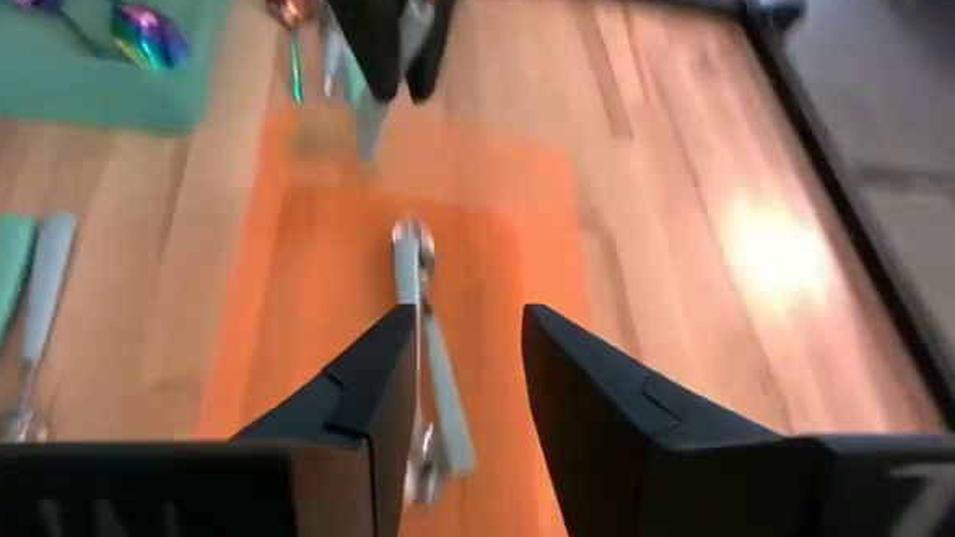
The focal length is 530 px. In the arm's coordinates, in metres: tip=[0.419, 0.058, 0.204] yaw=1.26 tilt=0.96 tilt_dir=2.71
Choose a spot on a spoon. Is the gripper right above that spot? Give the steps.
Spoon: pixel (147, 34)
Where the gripper would land: (385, 495)
Offset right in the picture ≈ -0.193 m
Offset up in the picture ≈ 0.294 m
Picture right, in the arm's axes = (cos(yaw), sin(yaw)) = (cos(1.26), sin(1.26)) = (0.306, 0.952)
Picture up, in the arm's axes = (-sin(yaw), cos(yaw)) = (-0.952, 0.306)
Move = offset right · picture right + offset up · picture up = -0.193 · (0.306, 0.952) + 0.294 · (-0.952, 0.306) = (-0.339, -0.094) m
Goal = tip + move = (0.419, 0.058) + (-0.339, -0.094) = (0.080, -0.036) m
Length of the move = √((-0.339)² + (-0.094)²) = 0.352 m
Lined up (within 0.02 m)? 0.352 ≥ 0.02, so no
